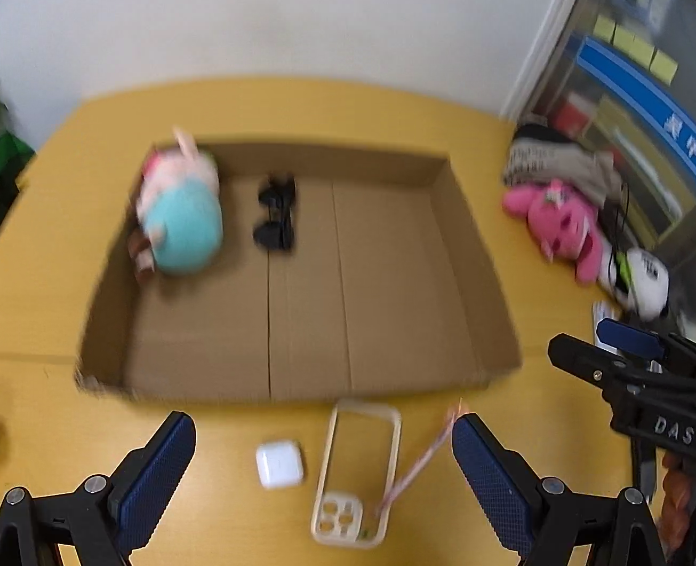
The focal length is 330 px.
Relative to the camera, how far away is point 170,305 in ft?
1.128

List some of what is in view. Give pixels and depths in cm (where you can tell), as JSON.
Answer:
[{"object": "grey bag", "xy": [553, 163], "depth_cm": 56.5}, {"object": "white earbud case", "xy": [277, 465], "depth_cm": 26.7}, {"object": "panda plush", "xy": [644, 275]}, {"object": "cream phone case", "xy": [356, 479], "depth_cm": 29.0}, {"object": "shallow open cardboard box", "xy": [393, 295], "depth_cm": 41.5}, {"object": "pink plush", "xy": [559, 225], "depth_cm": 48.9}]

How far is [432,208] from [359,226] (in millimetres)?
146

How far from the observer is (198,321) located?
1.122 ft

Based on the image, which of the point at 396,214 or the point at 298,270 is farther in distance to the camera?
the point at 396,214

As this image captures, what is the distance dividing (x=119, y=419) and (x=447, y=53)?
108.8 centimetres

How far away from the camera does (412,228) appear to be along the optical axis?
49.0 centimetres

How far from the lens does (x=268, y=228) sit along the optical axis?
1.381 ft

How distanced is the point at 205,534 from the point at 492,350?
38.0 centimetres

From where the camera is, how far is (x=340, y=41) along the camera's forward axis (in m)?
0.706

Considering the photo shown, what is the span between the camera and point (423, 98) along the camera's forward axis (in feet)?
2.735

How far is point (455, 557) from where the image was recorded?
25.2 centimetres

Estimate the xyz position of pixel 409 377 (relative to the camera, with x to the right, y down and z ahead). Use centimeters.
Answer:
(7.2, 10.6, 35.8)

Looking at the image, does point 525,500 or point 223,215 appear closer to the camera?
point 525,500

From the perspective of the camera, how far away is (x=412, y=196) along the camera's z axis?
1.753 ft

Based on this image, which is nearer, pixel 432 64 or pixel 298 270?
pixel 298 270

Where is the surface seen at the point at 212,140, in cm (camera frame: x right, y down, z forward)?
(-18.7, -20.8, 40.7)

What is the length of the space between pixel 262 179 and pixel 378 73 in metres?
0.590
